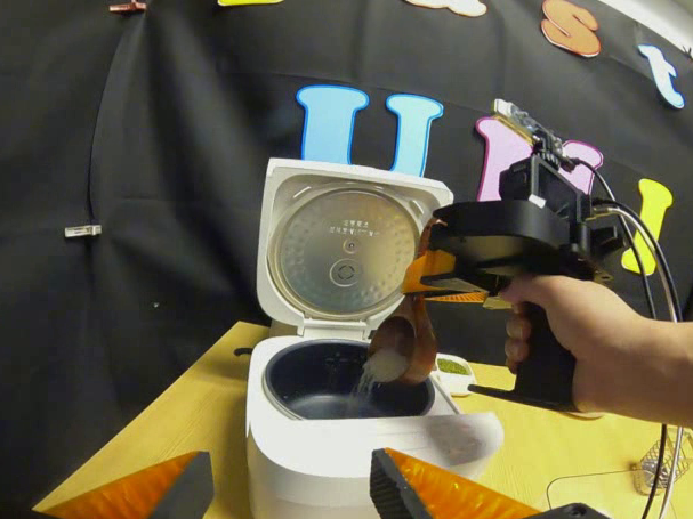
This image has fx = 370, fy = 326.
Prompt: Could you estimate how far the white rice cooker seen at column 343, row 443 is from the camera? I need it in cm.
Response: About 24.4 centimetres.

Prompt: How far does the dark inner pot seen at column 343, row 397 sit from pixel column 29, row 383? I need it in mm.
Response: About 704 millimetres.

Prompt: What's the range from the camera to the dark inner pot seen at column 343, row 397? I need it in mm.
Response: About 503 millimetres.

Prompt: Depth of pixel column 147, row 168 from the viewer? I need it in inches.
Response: About 30.1 inches.

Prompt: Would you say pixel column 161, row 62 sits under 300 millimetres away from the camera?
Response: No.

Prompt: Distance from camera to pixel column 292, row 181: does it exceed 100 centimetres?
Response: No.

